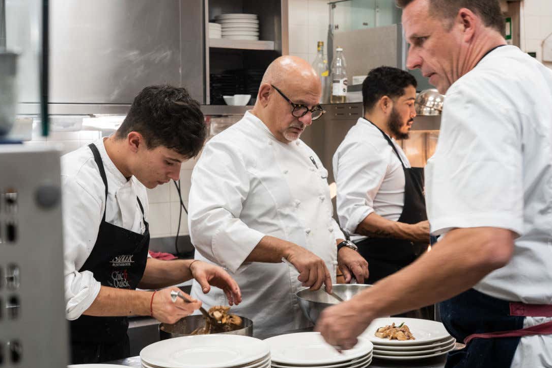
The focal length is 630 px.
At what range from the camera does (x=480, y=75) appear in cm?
121

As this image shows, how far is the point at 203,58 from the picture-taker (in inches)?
141

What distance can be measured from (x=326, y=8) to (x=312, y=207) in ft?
8.11

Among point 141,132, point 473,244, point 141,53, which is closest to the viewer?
point 473,244

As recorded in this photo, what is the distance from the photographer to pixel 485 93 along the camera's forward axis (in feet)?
3.81

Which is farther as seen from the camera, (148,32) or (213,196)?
(148,32)

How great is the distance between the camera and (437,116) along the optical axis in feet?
14.0

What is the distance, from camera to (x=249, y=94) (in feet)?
12.7

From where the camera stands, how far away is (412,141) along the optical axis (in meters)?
4.99

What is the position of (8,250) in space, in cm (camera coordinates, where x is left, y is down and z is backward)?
(20, 5, -48)

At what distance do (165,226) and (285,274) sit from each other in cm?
182

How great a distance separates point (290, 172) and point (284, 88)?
0.34m

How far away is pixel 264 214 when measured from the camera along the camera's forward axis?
2.46 metres

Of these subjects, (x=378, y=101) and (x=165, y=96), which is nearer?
(x=165, y=96)

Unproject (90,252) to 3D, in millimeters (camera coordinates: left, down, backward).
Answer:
(555, 205, -1892)

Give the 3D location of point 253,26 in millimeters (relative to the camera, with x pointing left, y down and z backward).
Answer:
(137, -955, -3804)

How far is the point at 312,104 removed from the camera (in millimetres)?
2583

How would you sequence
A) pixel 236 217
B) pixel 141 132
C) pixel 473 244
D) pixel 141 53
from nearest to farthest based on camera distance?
pixel 473 244 → pixel 141 132 → pixel 236 217 → pixel 141 53

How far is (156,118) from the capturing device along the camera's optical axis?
6.45ft

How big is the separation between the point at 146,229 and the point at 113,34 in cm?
153

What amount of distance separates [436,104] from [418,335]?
2671 mm

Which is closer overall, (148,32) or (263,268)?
(263,268)

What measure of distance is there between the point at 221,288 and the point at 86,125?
5.27ft
